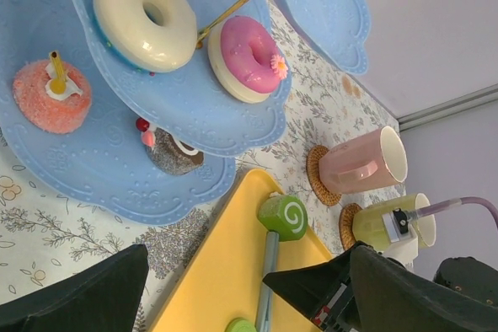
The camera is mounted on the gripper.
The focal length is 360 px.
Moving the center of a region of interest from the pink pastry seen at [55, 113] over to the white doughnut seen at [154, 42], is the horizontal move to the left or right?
Right
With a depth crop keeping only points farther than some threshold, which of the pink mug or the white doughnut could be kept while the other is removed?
The pink mug
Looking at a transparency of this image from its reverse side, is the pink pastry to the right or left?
Right
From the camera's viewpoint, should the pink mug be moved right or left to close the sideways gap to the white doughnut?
Left
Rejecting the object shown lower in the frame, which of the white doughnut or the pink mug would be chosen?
The white doughnut
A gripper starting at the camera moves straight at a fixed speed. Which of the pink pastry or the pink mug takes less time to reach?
The pink pastry
